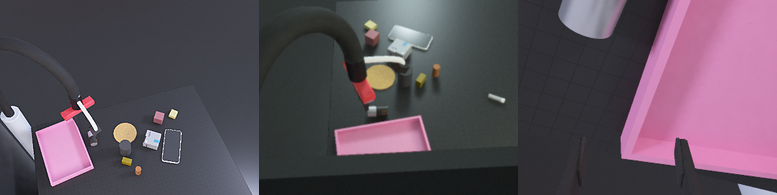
(1) For point (585, 11) and the tray at (760, 43), which is farther from the camera?
Solution: the tray at (760, 43)
(2) Which object, point (542, 183) or point (748, 178), has more distance to the camera?
Solution: point (542, 183)
(3) Point (770, 127) vs point (649, 31): how much deeper into the scene is the first?
Solution: approx. 6.4 centimeters
(4) Now find how far point (585, 11) is from the tray at (760, 43).
Solution: approx. 12.3 centimeters
(5) Is the gap between the camera and point (646, 14) smaller than 34 centimeters? Yes or no?
Solution: yes
